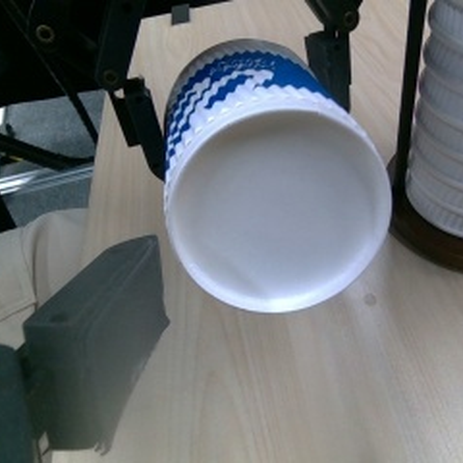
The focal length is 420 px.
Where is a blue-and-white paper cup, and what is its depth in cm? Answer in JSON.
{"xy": [276, 184], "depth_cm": 10.4}
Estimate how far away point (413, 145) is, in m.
0.207
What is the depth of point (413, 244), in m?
0.217
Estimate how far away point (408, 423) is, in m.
0.169
